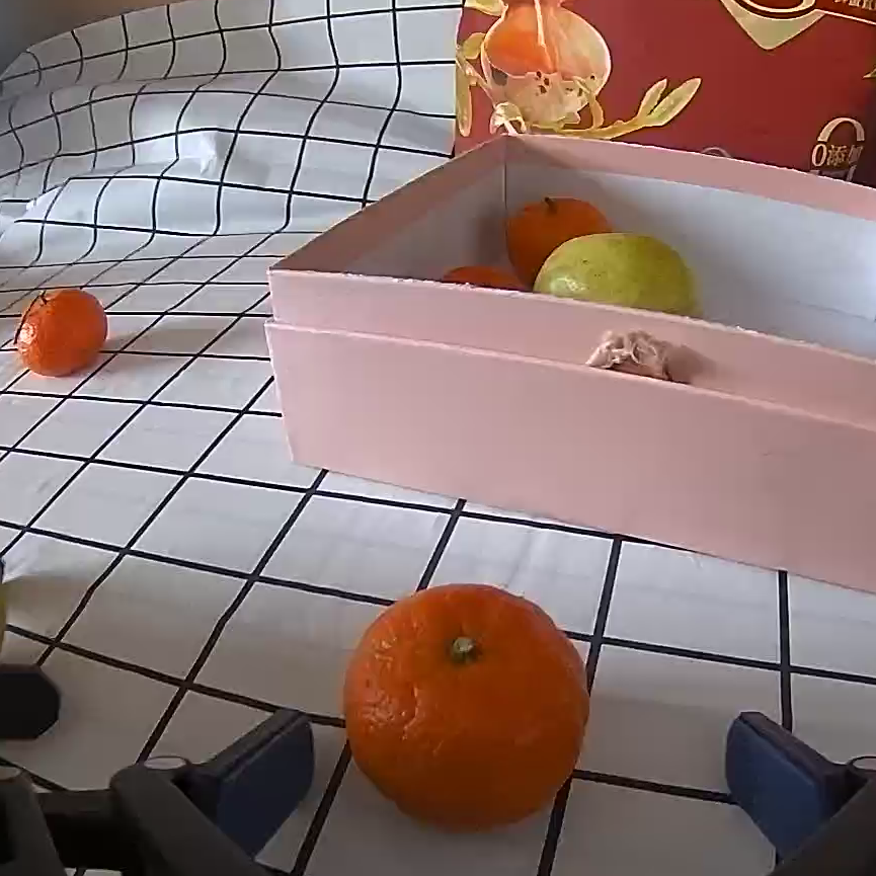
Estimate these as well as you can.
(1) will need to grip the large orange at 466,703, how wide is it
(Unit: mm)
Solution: 45 mm
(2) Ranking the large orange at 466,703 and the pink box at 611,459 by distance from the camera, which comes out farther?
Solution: the pink box
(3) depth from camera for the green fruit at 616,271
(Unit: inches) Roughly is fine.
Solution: 9 in
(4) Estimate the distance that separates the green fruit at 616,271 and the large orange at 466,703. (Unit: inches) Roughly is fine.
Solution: 6 in
